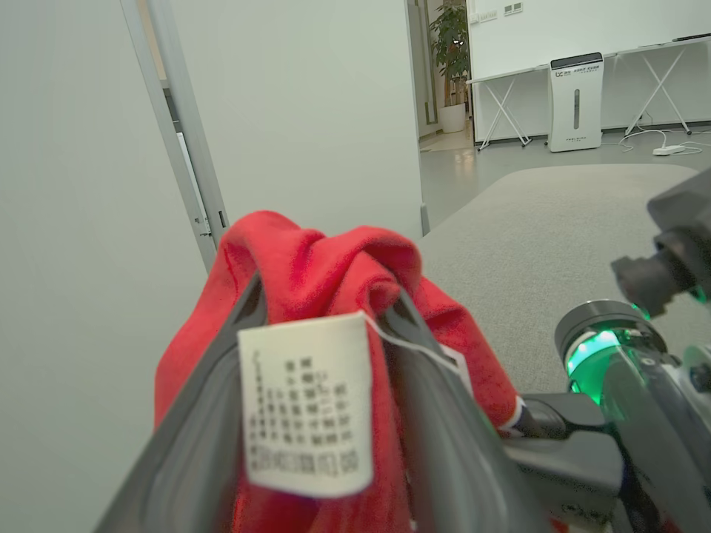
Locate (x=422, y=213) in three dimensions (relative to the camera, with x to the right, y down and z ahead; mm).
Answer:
(263, -209, 1477)

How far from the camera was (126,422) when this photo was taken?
1.896 ft

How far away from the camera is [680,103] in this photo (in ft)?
9.22

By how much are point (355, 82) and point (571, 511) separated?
1.10 metres

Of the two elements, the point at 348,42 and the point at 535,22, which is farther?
the point at 535,22

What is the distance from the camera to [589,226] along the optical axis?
67.6 centimetres

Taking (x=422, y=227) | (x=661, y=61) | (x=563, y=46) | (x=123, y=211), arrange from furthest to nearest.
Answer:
(x=563, y=46) → (x=661, y=61) → (x=422, y=227) → (x=123, y=211)

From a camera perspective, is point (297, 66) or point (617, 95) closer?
point (297, 66)

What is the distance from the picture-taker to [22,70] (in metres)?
0.41

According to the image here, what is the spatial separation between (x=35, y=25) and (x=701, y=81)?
3.80 metres

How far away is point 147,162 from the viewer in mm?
572

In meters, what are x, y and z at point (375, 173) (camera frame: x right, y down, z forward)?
(0.062, -0.295, 1.165)

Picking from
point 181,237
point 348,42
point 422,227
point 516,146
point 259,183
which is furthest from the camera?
point 516,146

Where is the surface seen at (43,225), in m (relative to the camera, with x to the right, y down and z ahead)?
(-0.436, -0.057, 0.454)

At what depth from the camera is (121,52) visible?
0.52 meters

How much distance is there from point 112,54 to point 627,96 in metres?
3.68

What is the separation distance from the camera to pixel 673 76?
2763 mm

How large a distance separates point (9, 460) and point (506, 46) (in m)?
4.11

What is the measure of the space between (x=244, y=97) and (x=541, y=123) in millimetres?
3525

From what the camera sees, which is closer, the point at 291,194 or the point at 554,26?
the point at 291,194

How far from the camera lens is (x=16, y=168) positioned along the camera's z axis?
42.1 cm

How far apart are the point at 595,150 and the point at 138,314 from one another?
3379 mm

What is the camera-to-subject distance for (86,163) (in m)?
0.49
